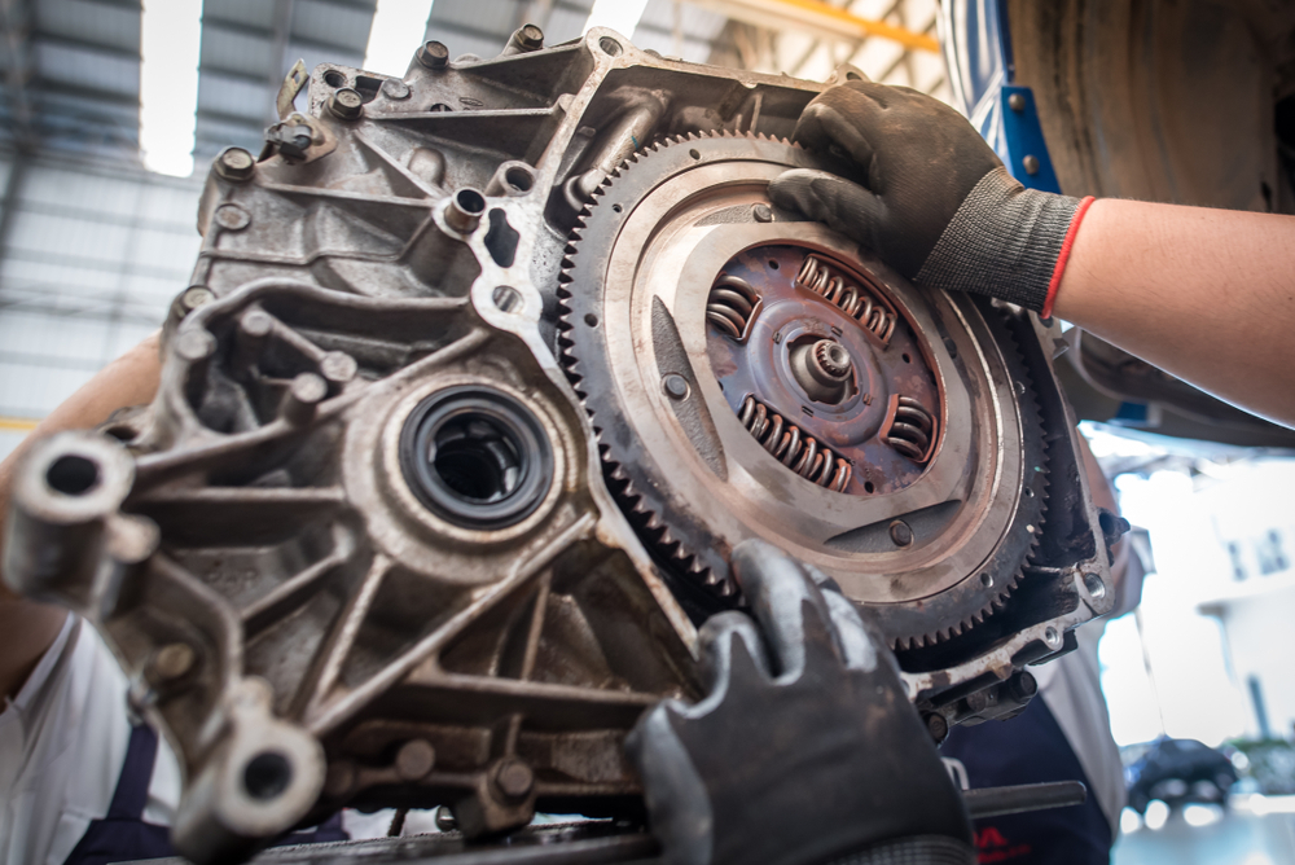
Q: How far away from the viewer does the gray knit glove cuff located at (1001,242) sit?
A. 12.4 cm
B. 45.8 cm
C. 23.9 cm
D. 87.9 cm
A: B. 45.8 cm
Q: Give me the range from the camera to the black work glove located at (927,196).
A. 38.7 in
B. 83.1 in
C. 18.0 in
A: C. 18.0 in
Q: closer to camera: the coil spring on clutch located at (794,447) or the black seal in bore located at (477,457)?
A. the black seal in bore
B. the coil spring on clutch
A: A. the black seal in bore
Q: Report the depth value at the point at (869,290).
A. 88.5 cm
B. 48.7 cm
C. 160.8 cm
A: B. 48.7 cm
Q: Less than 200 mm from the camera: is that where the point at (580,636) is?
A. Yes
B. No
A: B. No
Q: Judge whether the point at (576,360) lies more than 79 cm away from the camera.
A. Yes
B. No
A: B. No
